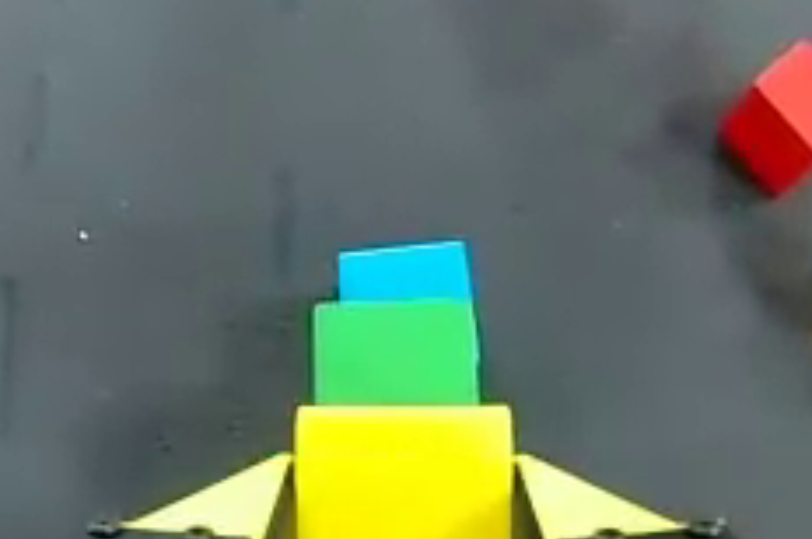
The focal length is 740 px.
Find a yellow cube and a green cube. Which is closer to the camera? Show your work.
Yellow cube: pixel (404, 484), depth ≈ 10.2 cm
Green cube: pixel (379, 348), depth ≈ 13.6 cm
Depths: 10.2 < 13.6
Closer to the camera: yellow cube
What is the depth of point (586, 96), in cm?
22.8
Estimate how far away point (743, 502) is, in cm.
17.8
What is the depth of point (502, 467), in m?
0.104
